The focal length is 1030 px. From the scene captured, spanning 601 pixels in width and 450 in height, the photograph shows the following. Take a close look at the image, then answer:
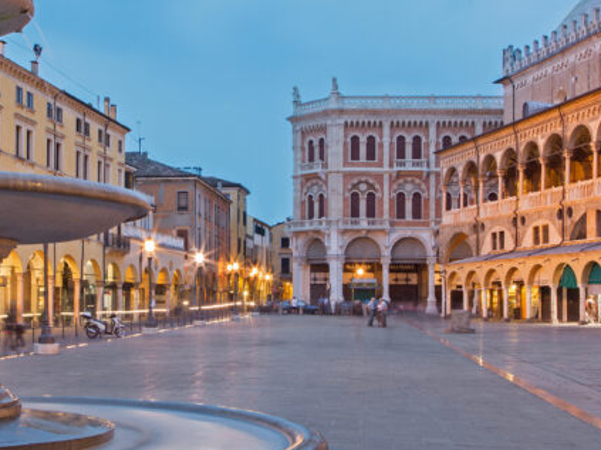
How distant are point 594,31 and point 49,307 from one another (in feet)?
133

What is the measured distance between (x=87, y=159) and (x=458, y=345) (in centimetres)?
3048

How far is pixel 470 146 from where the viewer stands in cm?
6396

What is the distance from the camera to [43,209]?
673cm

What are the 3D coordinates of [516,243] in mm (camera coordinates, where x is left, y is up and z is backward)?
(-11775, -993, -57668)

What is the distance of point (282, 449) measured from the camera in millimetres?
7424

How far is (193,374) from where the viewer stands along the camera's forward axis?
62.1ft

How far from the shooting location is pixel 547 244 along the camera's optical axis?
177ft

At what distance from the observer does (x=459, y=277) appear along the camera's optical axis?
216 ft

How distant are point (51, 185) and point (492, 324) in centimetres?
4854

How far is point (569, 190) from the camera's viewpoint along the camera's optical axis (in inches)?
2043

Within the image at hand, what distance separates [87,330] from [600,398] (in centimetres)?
2180

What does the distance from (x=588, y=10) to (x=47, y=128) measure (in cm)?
3203

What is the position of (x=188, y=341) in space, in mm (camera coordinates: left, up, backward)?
(3646, -3761, -33067)

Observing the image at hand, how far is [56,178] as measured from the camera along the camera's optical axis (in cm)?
655

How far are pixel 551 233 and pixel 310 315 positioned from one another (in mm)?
24266

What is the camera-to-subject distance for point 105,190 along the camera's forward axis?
6.82 m

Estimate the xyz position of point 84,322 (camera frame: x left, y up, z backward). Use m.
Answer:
(7.42, -3.37, -34.83)
